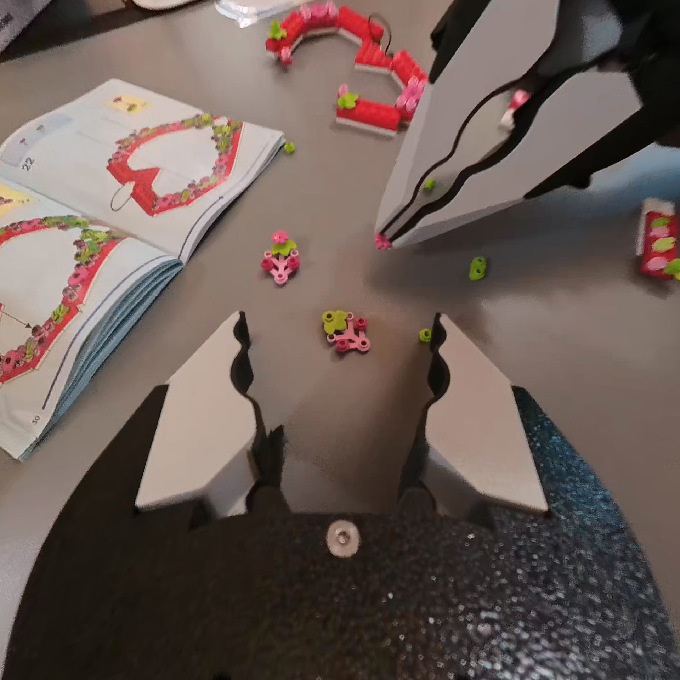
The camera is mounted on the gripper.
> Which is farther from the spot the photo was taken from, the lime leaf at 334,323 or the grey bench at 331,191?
The grey bench
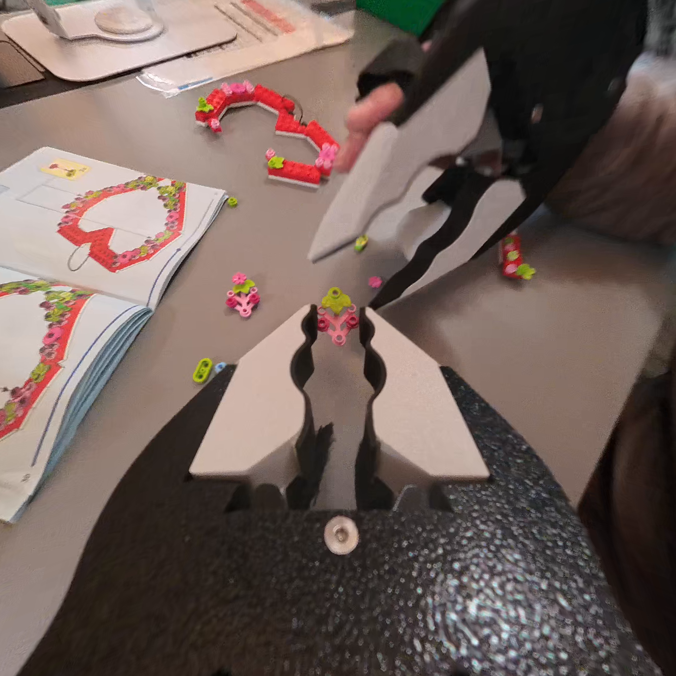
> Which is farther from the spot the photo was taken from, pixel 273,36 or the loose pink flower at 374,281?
Pixel 273,36
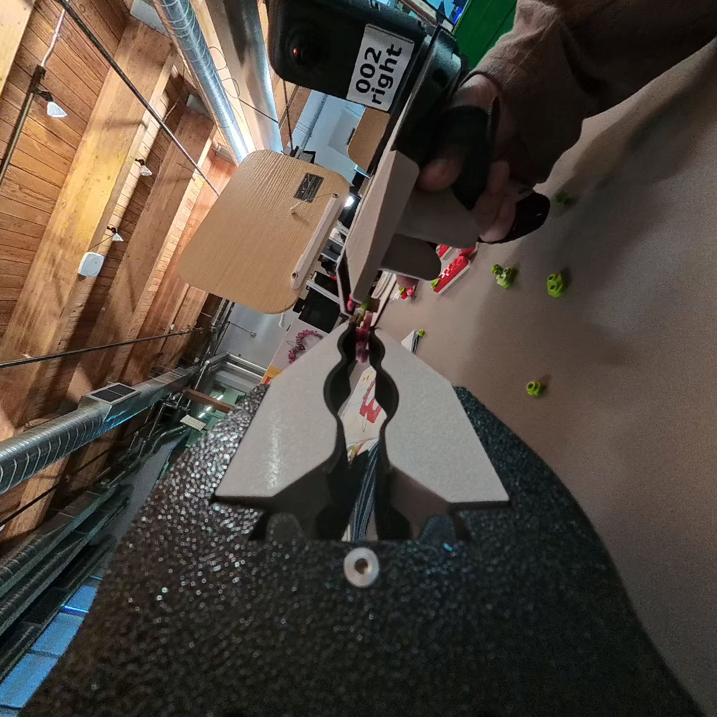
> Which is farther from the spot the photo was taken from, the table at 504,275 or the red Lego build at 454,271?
The red Lego build
